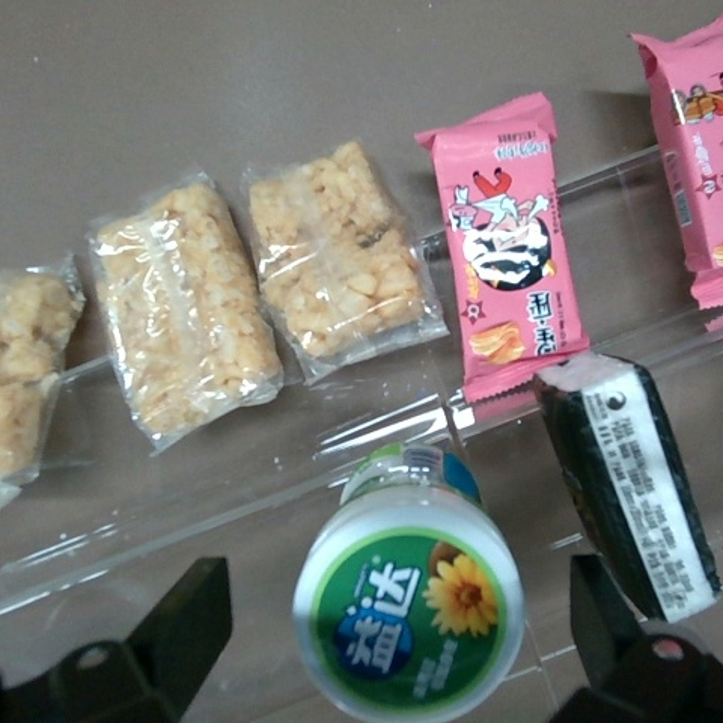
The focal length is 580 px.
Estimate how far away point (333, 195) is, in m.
0.265
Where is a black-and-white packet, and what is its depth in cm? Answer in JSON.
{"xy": [627, 485], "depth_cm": 16.4}
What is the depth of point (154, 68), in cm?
28.9
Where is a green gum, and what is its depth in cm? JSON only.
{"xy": [408, 615], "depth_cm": 13.3}
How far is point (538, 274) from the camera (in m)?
0.235
